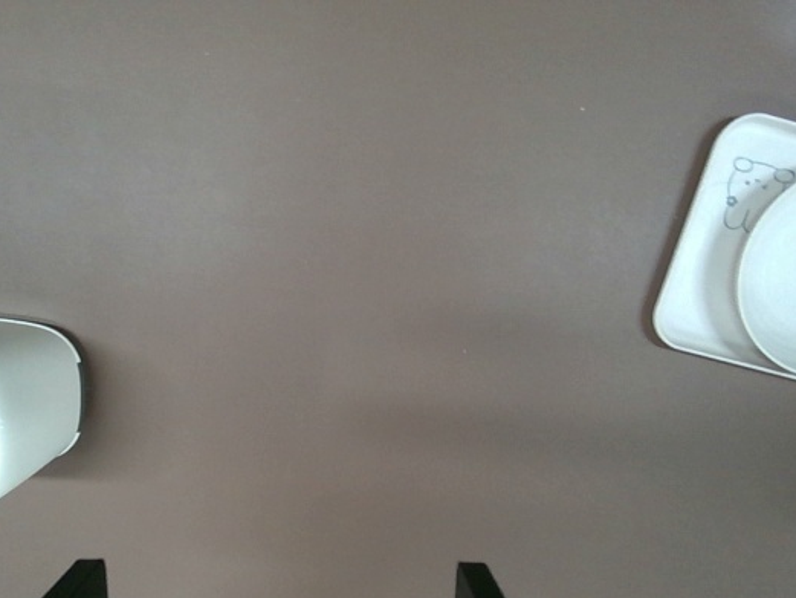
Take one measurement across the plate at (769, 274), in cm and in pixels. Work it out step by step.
True size ≈ 14.4 cm
Opposite edges: (770, 207), (770, 357)
Apparent size = 357 - 207 = 150 px
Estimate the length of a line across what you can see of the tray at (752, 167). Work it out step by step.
True size ≈ 22.1 cm
Opposite edges: (728, 126), (728, 361)
Apparent size = 361 - 126 = 235 px
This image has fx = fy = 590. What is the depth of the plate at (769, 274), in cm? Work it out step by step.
Depth = focal length × true size / apparent size = 590 × 14.4 / 150 = 56.6 cm
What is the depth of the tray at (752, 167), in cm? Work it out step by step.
Depth = focal length × true size / apparent size = 590 × 22.1 / 235 = 55.5 cm
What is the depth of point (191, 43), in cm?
52.5
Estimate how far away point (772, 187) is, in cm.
54.9
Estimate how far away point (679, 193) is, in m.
0.55
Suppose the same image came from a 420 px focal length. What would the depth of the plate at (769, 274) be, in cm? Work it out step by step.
Depth = focal length × true size / apparent size = 420 × 14.4 / 150 = 40.3 cm
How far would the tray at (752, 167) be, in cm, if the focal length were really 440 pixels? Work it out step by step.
Depth = focal length × true size / apparent size = 440 × 22.1 / 235 = 41.4 cm
